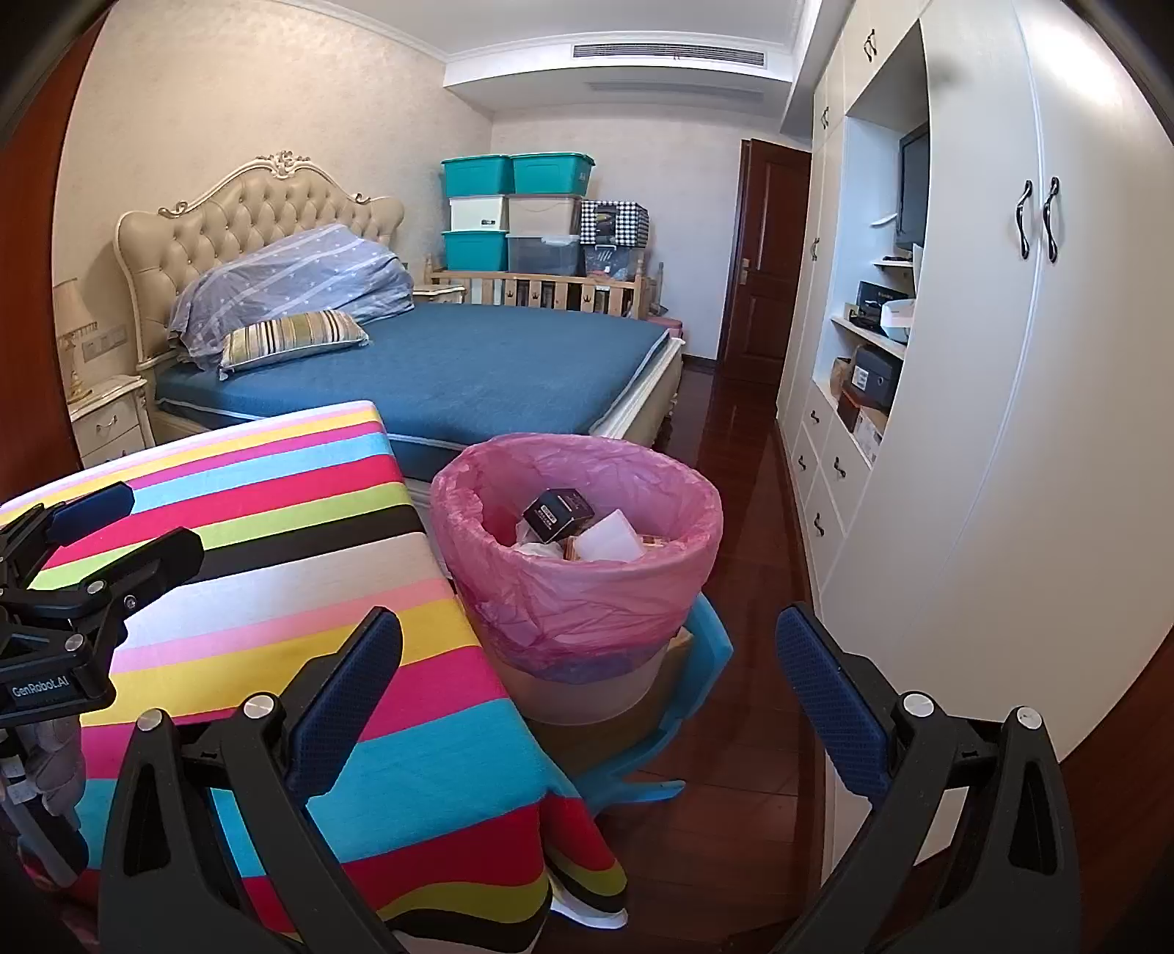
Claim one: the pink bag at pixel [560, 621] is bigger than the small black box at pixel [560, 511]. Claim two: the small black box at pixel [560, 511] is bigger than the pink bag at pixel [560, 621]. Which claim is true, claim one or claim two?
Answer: claim one
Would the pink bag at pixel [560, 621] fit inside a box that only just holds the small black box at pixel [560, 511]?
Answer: no
